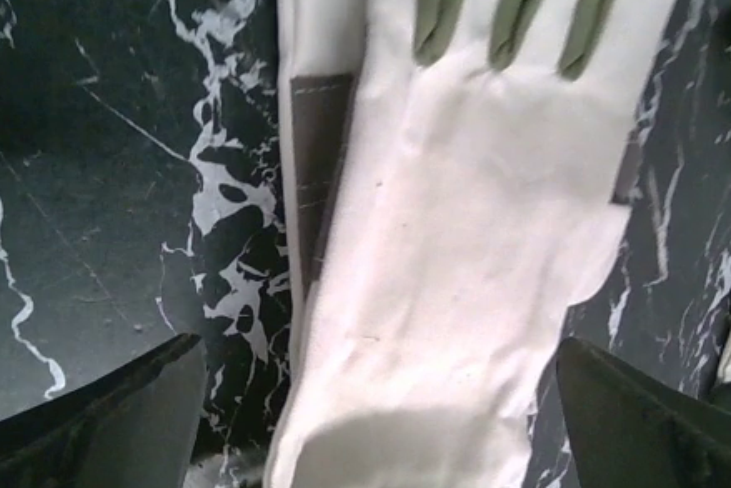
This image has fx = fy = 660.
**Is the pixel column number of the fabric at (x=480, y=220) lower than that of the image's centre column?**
No

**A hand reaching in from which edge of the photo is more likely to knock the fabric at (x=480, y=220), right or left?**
Right

